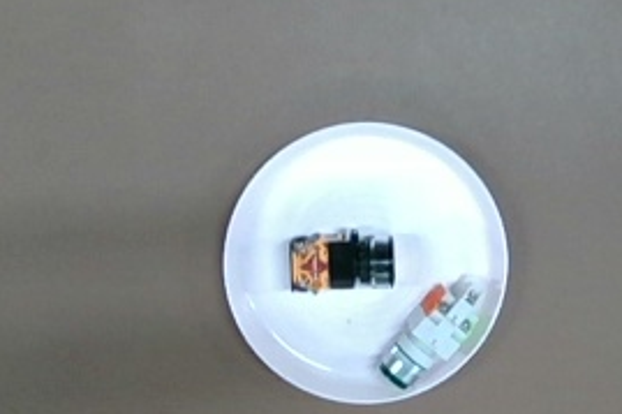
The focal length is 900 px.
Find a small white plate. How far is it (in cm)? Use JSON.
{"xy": [382, 179], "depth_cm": 58.8}
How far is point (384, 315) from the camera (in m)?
0.597
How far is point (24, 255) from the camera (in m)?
0.587
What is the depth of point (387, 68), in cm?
58.3
